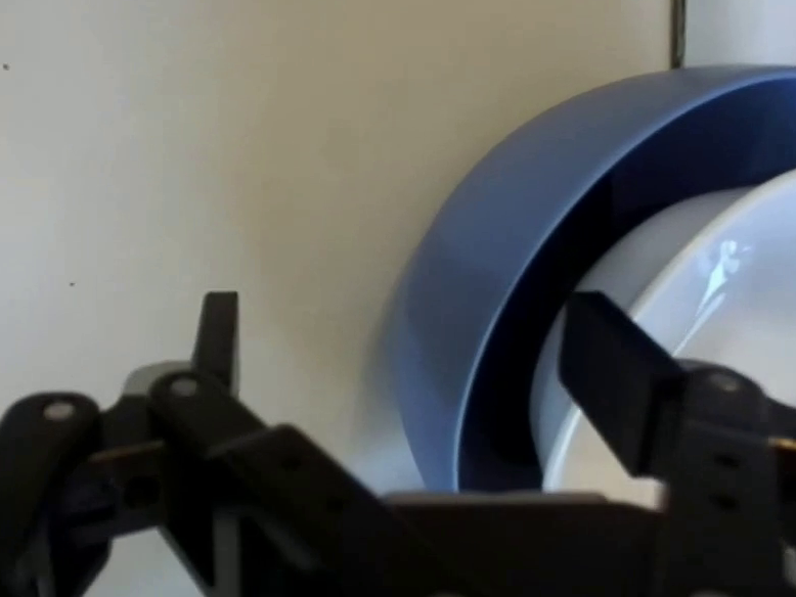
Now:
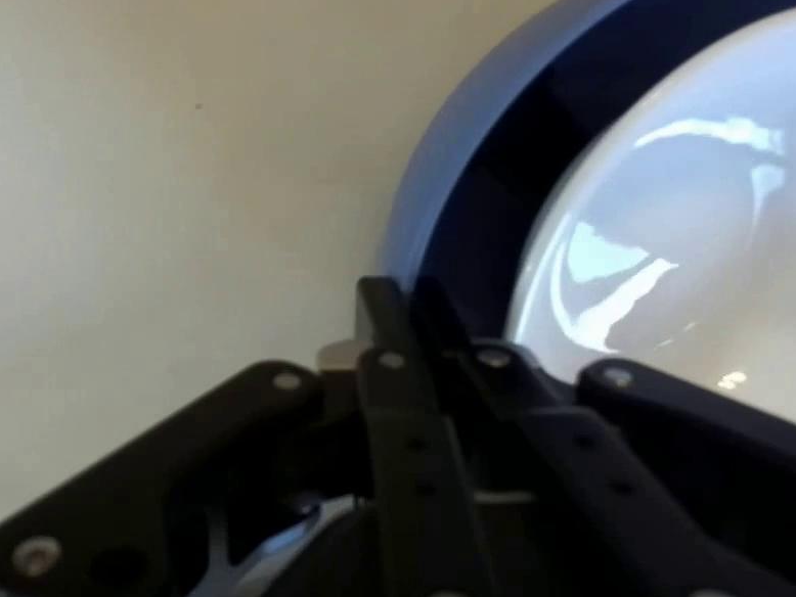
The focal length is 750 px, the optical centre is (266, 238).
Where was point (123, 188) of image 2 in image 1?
out of view
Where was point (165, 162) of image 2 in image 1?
[31, 346]
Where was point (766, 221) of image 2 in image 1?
hidden
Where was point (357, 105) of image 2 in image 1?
[235, 279]
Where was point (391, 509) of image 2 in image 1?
on the gripper
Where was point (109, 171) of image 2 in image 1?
out of view
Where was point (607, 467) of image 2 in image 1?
on the gripper
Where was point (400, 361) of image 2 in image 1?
on the gripper
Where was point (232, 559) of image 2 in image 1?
on the gripper
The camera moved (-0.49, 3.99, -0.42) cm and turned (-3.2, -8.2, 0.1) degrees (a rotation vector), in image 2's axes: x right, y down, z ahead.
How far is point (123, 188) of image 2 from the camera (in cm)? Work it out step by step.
Same point in image 1: out of view, so can't triangulate
Depth ≈ 21.7 cm
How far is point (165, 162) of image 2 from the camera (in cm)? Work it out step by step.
Same point in image 1: (31, 346)
Lens distortion: small
Corrected for the turn = (31, 346) rotated by (3.2, 8.2, -0.1) degrees = (146, 301)
Disparity in y = 301 - 162 = 139 px
Pixels from centre = 301 - 238 = 63 px
Depth = (focal length * move down - pixels from centre * move ahead) / disparity = (750 * 3.99 - 63 * (-0.42)) / 139 = (2992.5 - (-26.46)) / 139 = 3018.96 / 139 = 21.7 cm
